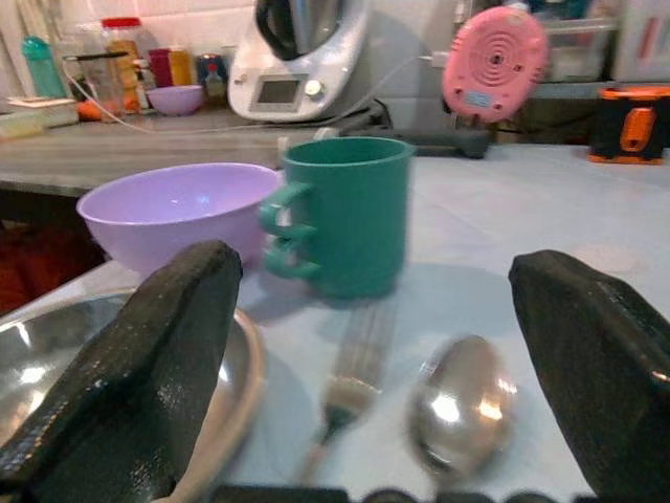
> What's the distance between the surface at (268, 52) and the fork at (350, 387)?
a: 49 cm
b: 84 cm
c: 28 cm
b
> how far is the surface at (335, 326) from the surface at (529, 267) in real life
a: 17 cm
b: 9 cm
a
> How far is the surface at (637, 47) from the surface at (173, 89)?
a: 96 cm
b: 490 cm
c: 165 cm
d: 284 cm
a
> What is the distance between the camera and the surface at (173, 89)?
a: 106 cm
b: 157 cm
a
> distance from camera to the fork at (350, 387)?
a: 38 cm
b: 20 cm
b
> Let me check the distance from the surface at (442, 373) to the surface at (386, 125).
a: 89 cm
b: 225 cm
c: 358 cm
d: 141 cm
a
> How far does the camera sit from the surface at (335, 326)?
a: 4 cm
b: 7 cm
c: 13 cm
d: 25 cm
d
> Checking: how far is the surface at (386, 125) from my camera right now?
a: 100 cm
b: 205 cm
a
